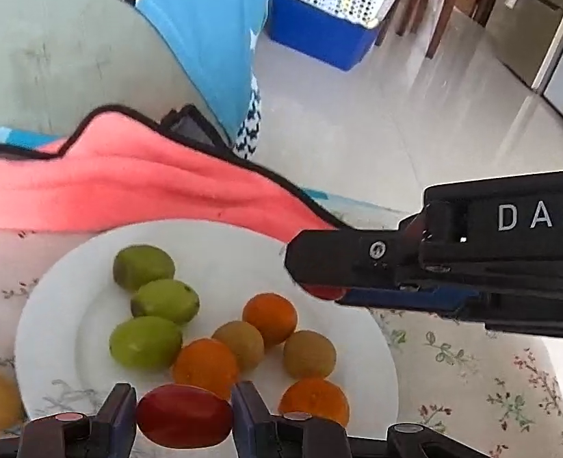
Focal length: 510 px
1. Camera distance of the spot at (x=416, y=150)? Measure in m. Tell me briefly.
From the viewpoint of this photo, the spot at (x=416, y=150) is 1.444 m away.
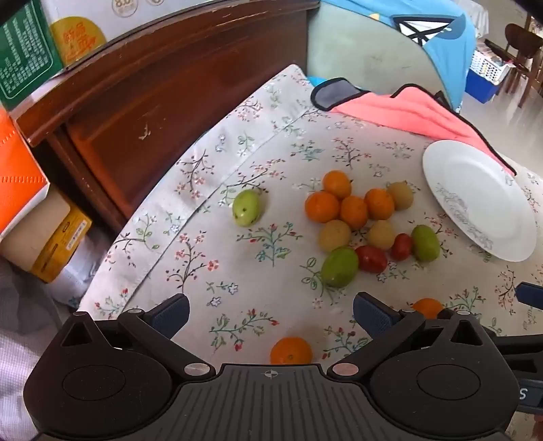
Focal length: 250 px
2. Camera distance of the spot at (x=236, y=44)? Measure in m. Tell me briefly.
From the viewpoint of this photo, the spot at (x=236, y=44) is 0.247 m away.
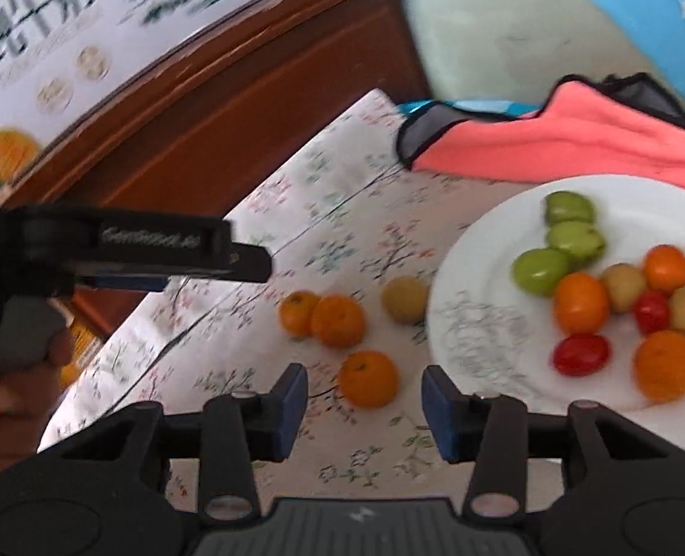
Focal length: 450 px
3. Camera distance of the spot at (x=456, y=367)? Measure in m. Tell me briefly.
From the viewpoint of this photo, the spot at (x=456, y=367) is 0.222 m away.
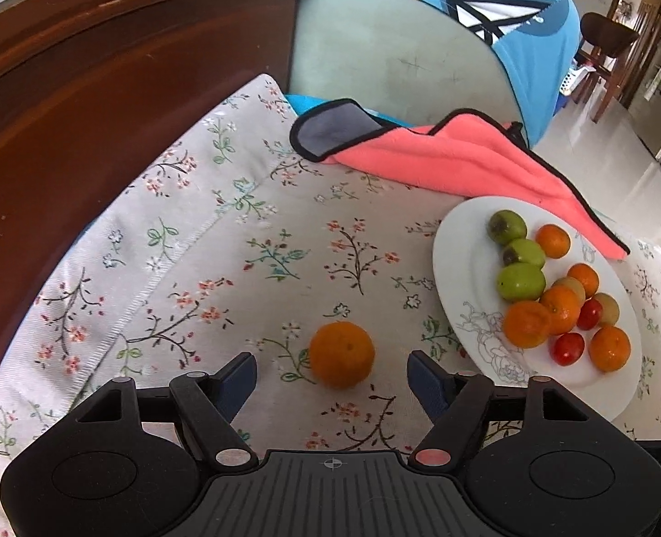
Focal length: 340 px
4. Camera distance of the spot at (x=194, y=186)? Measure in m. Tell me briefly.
From the viewpoint of this photo, the spot at (x=194, y=186) is 0.222 m away.
